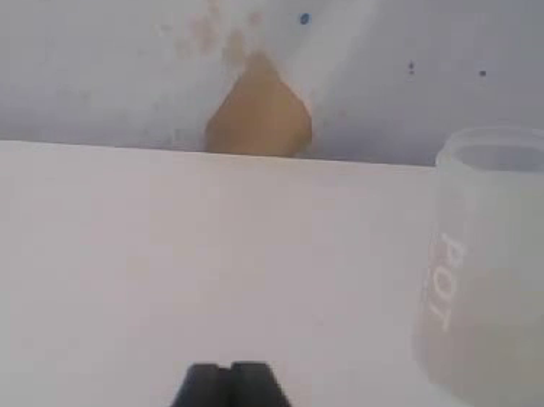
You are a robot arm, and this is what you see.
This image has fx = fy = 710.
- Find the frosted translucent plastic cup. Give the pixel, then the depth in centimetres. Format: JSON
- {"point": [517, 268], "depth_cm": 37}
